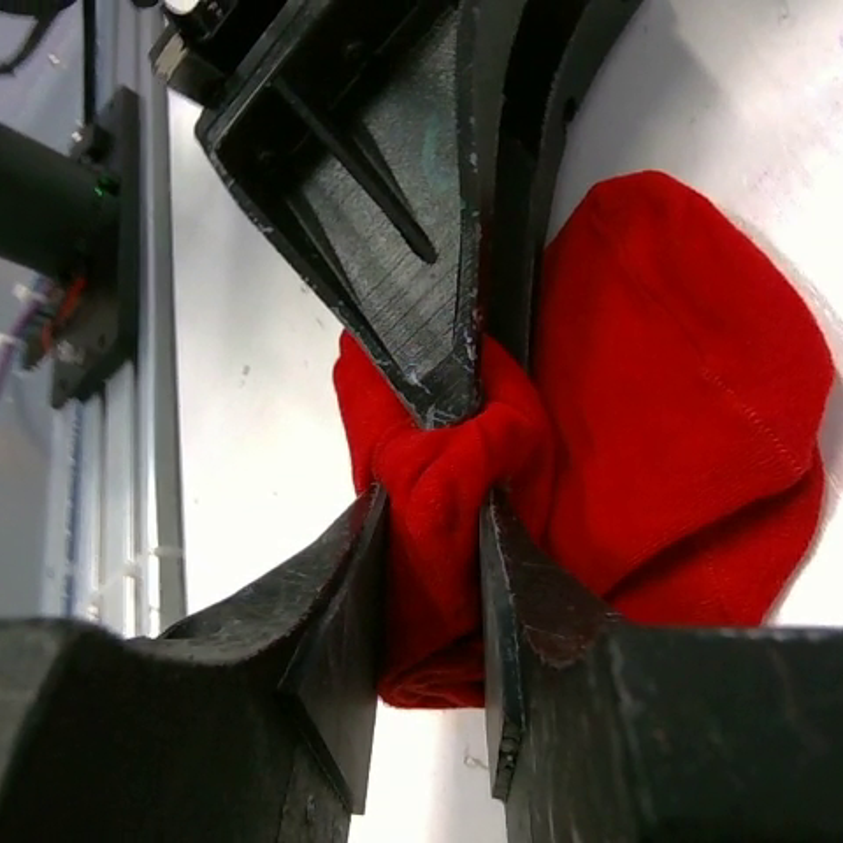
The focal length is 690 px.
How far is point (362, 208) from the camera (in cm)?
14.7
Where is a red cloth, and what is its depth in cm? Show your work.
Position in the image: (654, 461)
Opposite edges: (386, 489), (830, 359)
Size in the image = √((830 − 386)² + (489 − 359)²) = 463 px
Real size ≈ 8.1 cm
Distance = focal length × real size ÷ size in the image = 690 × 8.1 ÷ 463 = 12.1 cm
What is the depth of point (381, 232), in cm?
14.5
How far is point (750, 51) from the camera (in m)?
0.151
